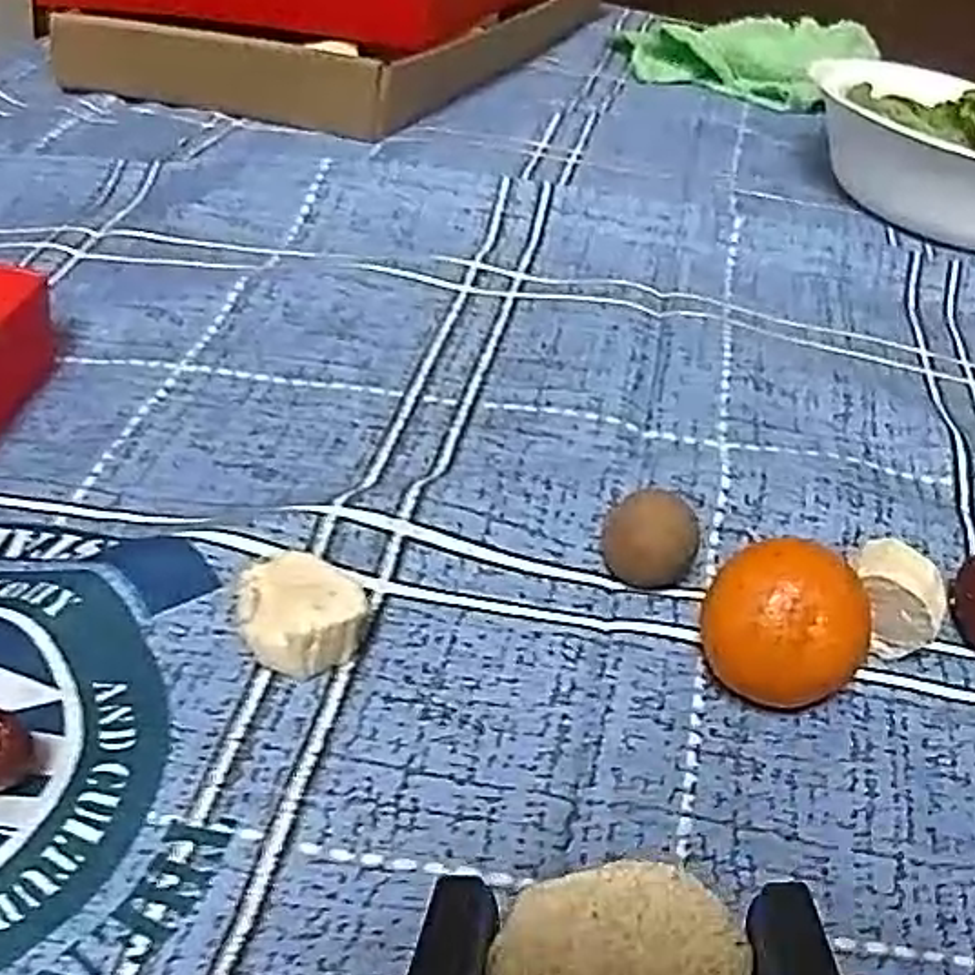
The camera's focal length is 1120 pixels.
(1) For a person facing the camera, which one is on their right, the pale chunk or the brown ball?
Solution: the pale chunk
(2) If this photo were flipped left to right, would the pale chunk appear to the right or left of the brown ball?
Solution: right
